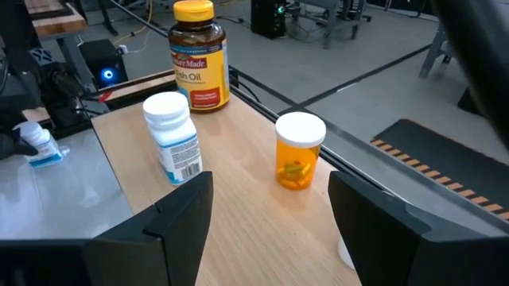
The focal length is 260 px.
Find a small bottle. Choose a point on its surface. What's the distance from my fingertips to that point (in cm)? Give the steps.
Where the fingertips would meet: pixel (278, 187), depth ≈ 10.9 cm
Small bottle: pixel (36, 135), depth ≈ 46.6 cm
Ahead = object depth - fingertip depth = 46.6 - 10.9 = 35.7 cm
Right of the fingertips ≈ -40.5 cm
Down from the fingertips ≈ -3.2 cm
Distance = sqrt(ahead^2 + right^2 + down^2) = sqrt(35.7^2 + (-40.5)^2 + (-3.2)^2) = 54.1 cm
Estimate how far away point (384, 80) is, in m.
2.95
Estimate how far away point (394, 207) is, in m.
0.07
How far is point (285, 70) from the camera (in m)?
3.14
